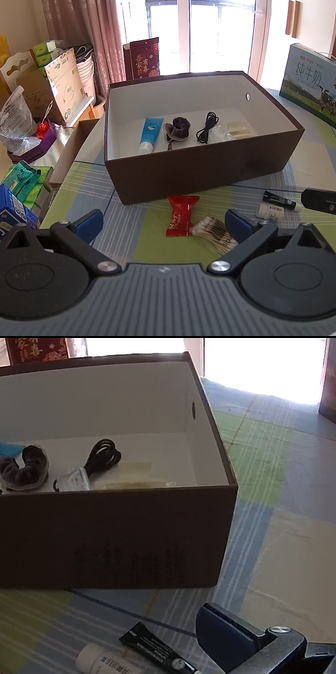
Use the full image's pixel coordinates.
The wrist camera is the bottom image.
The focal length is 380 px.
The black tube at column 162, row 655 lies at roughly 288 millimetres from the camera.
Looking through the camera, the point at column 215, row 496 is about 268 millimetres away.
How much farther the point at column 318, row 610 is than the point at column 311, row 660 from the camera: 239 millimetres.
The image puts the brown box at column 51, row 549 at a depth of 297 millimetres.
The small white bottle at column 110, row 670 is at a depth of 261 millimetres.
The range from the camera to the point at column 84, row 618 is 320 millimetres.
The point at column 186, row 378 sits 453 millimetres from the camera.
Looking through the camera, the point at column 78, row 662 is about 271 millimetres away.
